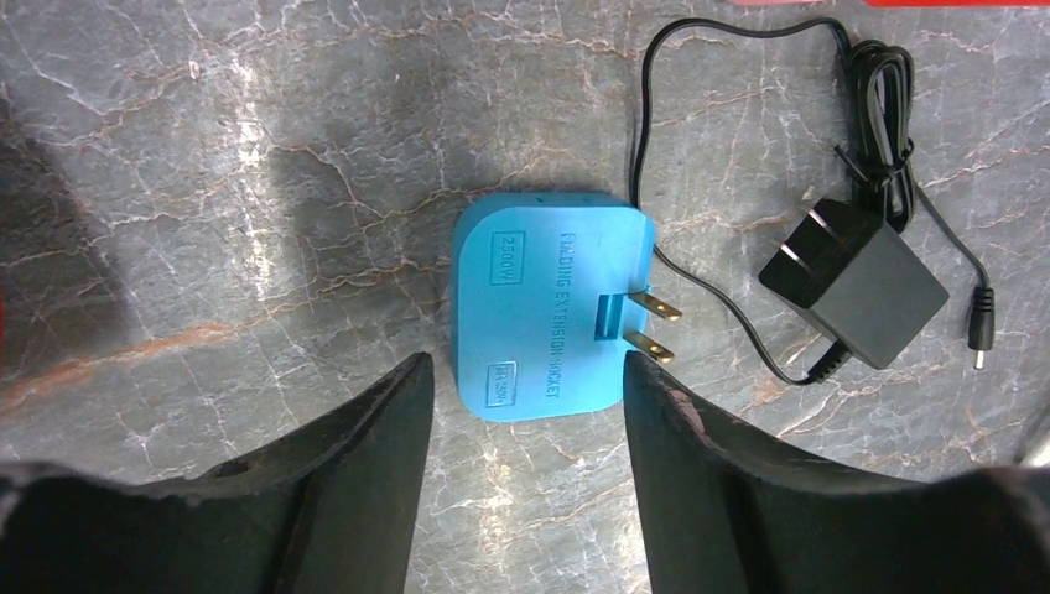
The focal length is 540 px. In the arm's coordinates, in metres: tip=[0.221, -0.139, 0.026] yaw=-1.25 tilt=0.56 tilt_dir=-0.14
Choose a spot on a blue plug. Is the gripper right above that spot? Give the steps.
Blue plug: at (552, 250)
Where the gripper would land: (524, 362)
Offset right in the picture ≈ 0.008 m
Offset up in the picture ≈ 0.032 m
Picture right, in the arm's axes = (cos(yaw), sin(yaw)) = (cos(-1.25), sin(-1.25)) = (0.315, -0.949)
Picture up, in the arm's axes = (-sin(yaw), cos(yaw)) = (0.949, 0.315)
Move = offset right × picture right + offset up × picture up = 0.008 × (0.315, -0.949) + 0.032 × (0.949, 0.315) = (0.033, 0.002) m
Target = tip + move = (0.221, -0.139) + (0.033, 0.002) = (0.254, -0.137) m
Distance to move = √(0.033² + 0.002²) = 0.033 m
Lined up (within 0.02 m)? 0.033 ≥ 0.02, so no
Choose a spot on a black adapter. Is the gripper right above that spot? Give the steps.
Black adapter: at (847, 272)
Where the gripper would land: (524, 362)
Offset right in the picture ≈ 0.096 m
Offset up in the picture ≈ 0.021 m
Picture right, in the arm's axes = (cos(yaw), sin(yaw)) = (cos(-1.25), sin(-1.25)) = (0.315, -0.949)
Picture up, in the arm's axes = (-sin(yaw), cos(yaw)) = (0.949, 0.315)
Move = offset right × picture right + offset up × picture up = 0.096 × (0.315, -0.949) + 0.021 × (0.949, 0.315) = (0.050, -0.084) m
Target = tip + move = (0.221, -0.139) + (0.050, -0.084) = (0.271, -0.223) m
Distance to move = √(0.050² + (-0.084)²) = 0.098 m
Lined up (within 0.02 m)? 0.098 ≥ 0.02, so no
